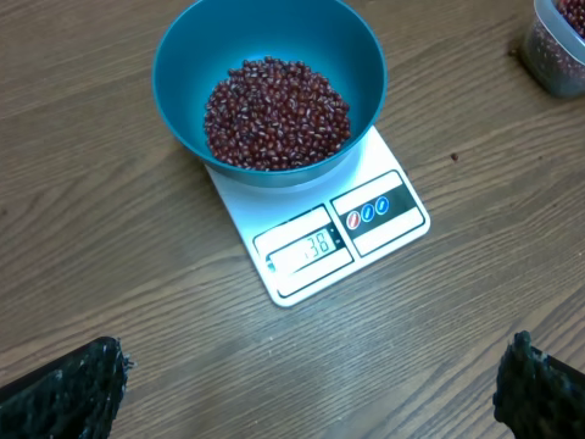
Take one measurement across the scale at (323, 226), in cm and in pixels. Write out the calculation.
Physical span ≈ 15.1 cm
Edges: (242, 241), (397, 163)
Apparent span = √((397 - 242)² + (241 - 163)²) = 174 px
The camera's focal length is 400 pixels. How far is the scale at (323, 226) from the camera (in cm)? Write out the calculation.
Distance from the camera = focal length × physical span / apparent span = 400 × 15.1 / 174 = 34.7 cm
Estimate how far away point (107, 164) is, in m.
0.362
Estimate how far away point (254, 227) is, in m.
0.328
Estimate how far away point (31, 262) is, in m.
0.328
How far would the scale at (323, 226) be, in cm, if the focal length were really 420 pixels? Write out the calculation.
Distance from the camera = focal length × physical span / apparent span = 420 × 15.1 / 174 = 36.4 cm
